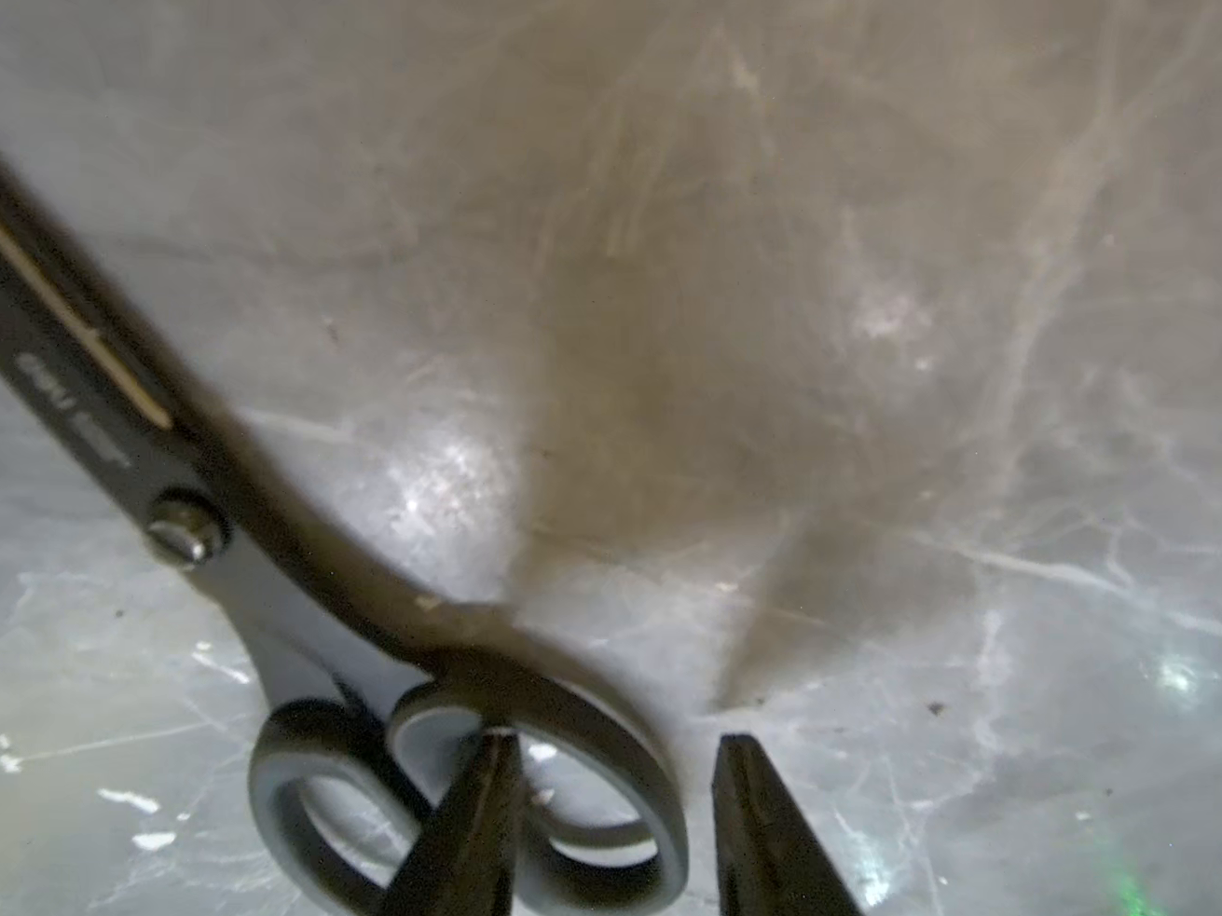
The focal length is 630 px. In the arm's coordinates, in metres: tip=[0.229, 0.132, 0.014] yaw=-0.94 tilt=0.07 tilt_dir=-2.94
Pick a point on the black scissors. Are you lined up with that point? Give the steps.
Black scissors: at (79, 351)
Spot straight below the gripper: (604, 725)
Gap right in the image ≈ -0.061 m
Gap up in the image ≈ 0.061 m
Image right, in the arm's axes = (cos(yaw), sin(yaw)) = (cos(-0.94), sin(-0.94)) = (0.590, -0.808)
Image up, in the arm's axes = (-sin(yaw), cos(yaw)) = (0.808, 0.590)
Move = gap right × image right + gap up × image up = -0.061 × (0.590, -0.808) + 0.061 × (0.808, 0.590) = (0.013, 0.085) m
Goal = tip + move = (0.229, 0.132) + (0.013, 0.085) = (0.242, 0.217) m
Length of the move = √(0.013² + 0.085²) = 0.086 m
Lined up (within 0.02 m)? 0.086 ≥ 0.02, so no
